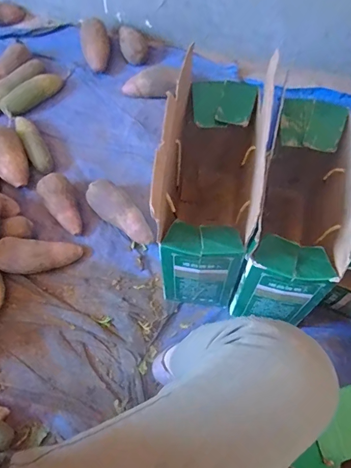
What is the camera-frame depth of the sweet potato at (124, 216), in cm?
88.0
